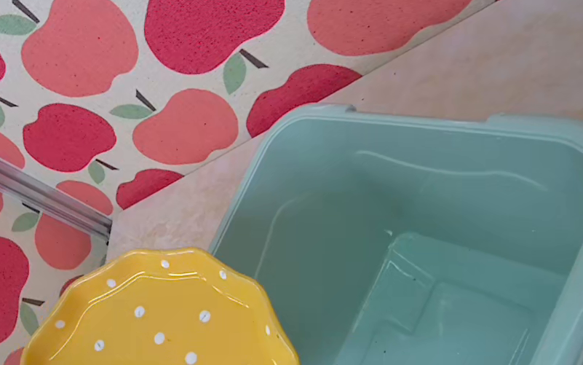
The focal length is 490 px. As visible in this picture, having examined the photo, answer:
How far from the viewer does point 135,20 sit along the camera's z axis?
615mm

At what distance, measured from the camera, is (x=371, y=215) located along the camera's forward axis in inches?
19.97

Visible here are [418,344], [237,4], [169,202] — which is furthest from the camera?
[169,202]

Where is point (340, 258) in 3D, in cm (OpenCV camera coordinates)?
(4.3, 7.1, 50.1)

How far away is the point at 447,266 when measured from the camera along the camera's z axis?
491 mm

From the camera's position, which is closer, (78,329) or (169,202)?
(78,329)

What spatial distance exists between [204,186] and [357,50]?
295 millimetres

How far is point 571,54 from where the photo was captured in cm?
52.9

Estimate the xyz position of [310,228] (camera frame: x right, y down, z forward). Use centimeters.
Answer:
(1.3, 4.1, 46.8)

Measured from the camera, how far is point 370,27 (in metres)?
0.65

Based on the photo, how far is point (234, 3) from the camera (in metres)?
0.61

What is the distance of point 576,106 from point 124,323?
42.1 centimetres

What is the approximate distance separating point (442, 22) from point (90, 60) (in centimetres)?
44.3

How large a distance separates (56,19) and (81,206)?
1.388 ft

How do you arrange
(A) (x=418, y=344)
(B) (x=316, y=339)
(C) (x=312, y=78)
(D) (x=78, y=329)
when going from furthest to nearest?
(C) (x=312, y=78)
(B) (x=316, y=339)
(A) (x=418, y=344)
(D) (x=78, y=329)

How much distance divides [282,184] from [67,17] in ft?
1.25

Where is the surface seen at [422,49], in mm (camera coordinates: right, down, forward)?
(139, -138, 637)

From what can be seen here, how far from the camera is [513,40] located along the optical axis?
0.57 meters

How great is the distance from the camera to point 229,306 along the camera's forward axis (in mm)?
312

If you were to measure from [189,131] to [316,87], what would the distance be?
20.5 cm

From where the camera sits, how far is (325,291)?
19.56 inches

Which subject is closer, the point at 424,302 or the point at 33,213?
the point at 424,302

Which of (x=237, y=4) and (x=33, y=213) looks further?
(x=33, y=213)
